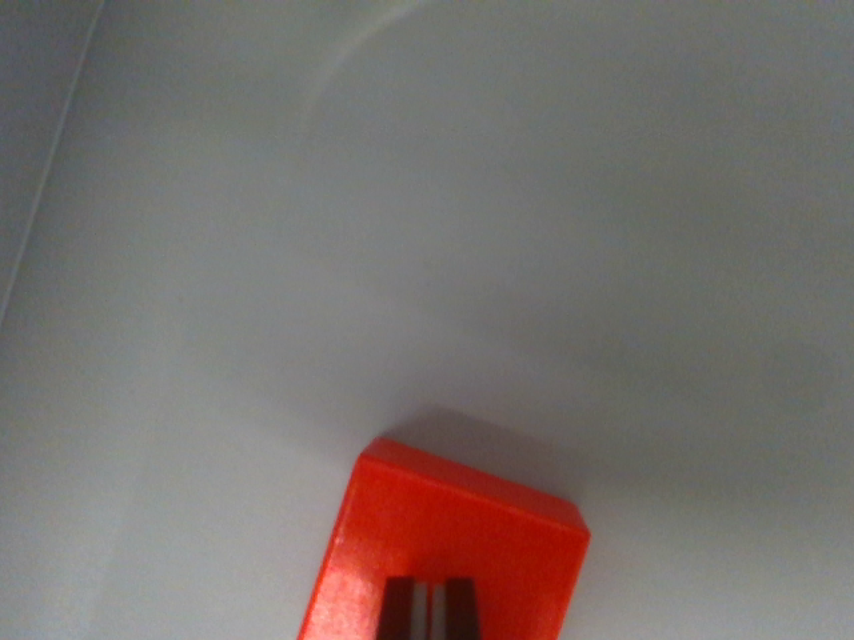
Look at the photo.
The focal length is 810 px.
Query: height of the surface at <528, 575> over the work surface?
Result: around 21 millimeters
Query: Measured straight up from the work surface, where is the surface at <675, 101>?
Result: around 0 millimeters
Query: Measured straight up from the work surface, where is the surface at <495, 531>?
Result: around 21 millimeters
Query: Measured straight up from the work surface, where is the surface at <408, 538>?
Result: around 21 millimeters
